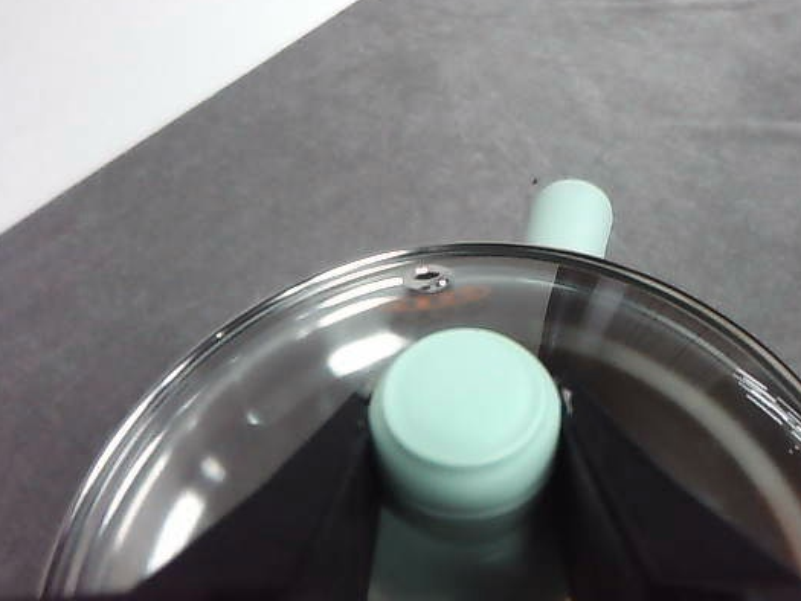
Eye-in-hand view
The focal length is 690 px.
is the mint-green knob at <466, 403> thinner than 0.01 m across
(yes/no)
no
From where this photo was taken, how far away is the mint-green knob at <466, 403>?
108 mm
